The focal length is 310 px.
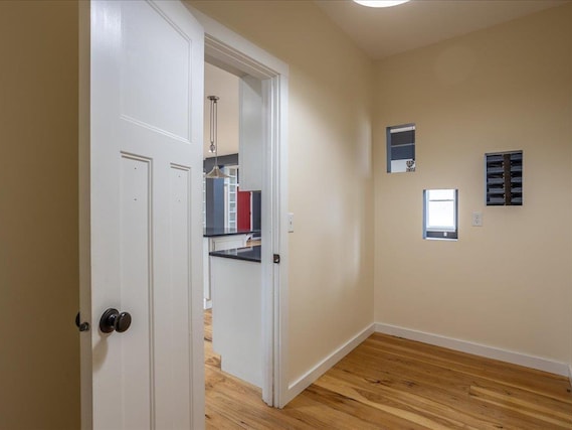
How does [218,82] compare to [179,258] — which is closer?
[179,258]

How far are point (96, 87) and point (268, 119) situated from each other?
1.19 meters

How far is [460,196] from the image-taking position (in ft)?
8.80

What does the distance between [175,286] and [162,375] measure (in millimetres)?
318

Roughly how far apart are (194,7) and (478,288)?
2.85 metres

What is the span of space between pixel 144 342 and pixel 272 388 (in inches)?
46.3

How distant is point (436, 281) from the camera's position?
282 centimetres

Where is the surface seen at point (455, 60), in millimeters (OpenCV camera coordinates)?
(1495, -1352, 2702)

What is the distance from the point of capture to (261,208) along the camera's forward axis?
1994 mm

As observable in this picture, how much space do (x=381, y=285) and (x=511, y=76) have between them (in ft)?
6.97

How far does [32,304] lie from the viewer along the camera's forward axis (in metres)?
1.14

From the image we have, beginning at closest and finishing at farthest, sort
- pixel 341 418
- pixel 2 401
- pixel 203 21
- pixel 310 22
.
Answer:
pixel 2 401, pixel 203 21, pixel 341 418, pixel 310 22

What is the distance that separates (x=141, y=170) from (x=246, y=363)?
1709 mm

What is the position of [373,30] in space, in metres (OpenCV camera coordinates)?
(0.73, -1.54, 2.59)

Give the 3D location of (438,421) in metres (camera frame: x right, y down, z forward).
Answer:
(0.89, 1.20, 1.79)

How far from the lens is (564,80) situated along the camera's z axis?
2271 millimetres

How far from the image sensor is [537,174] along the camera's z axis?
2361 mm

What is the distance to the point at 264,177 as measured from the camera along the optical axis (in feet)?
6.50

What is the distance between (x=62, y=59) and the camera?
46.8 inches

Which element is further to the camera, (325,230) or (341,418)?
(325,230)

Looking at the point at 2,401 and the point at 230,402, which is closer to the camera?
the point at 2,401

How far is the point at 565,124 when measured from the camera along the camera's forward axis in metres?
2.27

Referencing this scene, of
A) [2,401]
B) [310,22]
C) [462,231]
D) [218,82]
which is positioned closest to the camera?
[2,401]
